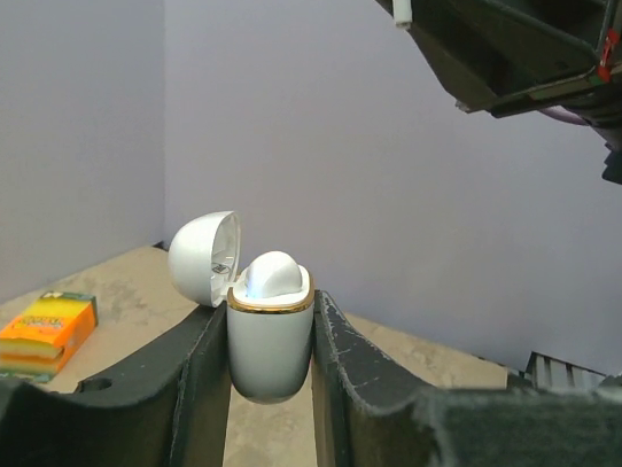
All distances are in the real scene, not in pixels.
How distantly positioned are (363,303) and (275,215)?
22.2 cm

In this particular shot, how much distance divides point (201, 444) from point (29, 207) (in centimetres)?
70.1

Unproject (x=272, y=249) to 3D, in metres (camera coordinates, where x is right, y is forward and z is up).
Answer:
(-0.072, 0.839, -0.030)

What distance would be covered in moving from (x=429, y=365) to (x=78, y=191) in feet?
2.031

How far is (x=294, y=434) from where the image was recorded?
0.495 meters

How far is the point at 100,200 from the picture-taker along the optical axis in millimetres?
772

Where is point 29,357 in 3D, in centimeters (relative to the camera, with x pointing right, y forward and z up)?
(-33.4, 51.7, -14.7)

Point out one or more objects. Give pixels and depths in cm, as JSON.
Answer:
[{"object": "charging case", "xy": [267, 352], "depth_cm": 10.9}]

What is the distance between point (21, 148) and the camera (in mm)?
620

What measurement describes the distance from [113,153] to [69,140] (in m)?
0.091

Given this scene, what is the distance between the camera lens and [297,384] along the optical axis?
0.378 feet

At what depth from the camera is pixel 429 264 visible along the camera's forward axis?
2.360 feet

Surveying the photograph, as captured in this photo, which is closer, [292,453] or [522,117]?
[292,453]

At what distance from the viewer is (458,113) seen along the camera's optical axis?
2.083 feet

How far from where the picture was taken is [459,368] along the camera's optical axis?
647 millimetres

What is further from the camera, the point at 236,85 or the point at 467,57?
the point at 236,85

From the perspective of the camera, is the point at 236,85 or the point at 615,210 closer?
the point at 615,210

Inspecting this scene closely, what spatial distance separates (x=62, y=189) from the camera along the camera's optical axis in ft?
2.287
